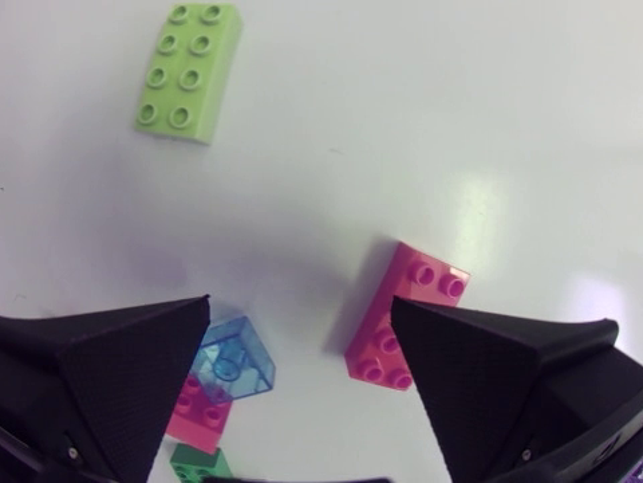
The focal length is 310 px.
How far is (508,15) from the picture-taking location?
0.381ft

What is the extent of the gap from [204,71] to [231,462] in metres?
0.22

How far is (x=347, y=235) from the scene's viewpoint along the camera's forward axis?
0.13 meters

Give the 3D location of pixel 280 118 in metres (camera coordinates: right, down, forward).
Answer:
(-0.017, -0.053, 0.123)

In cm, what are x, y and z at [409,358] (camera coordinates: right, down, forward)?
(3.2, 4.2, 10.1)

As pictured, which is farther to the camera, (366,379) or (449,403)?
(366,379)

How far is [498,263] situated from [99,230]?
0.21 m

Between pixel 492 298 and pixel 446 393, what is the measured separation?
0.09 metres

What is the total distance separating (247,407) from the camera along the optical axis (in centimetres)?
14.9

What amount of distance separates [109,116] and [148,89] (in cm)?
4.0

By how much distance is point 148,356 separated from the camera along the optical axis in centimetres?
6.8

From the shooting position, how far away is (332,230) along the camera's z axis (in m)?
0.13

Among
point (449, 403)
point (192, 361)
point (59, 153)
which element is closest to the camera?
point (449, 403)

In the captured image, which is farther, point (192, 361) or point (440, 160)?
point (440, 160)

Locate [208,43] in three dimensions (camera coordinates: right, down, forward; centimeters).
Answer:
(-4.4, -7.7, 9.5)

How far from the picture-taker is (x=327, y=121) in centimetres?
12.5

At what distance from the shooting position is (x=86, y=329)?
4.9 cm

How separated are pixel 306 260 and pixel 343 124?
6.2 centimetres

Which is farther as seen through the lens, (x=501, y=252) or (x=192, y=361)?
(x=501, y=252)

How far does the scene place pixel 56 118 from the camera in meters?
0.11

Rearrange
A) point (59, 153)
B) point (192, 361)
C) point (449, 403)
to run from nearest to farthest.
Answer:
point (449, 403) → point (192, 361) → point (59, 153)

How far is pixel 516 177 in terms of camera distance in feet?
0.44

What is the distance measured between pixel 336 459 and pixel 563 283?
180 millimetres
